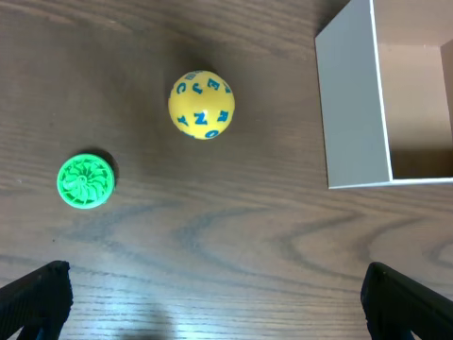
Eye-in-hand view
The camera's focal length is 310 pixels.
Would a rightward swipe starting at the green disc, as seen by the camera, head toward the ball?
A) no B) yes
B
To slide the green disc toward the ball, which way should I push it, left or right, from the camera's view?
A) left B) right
B
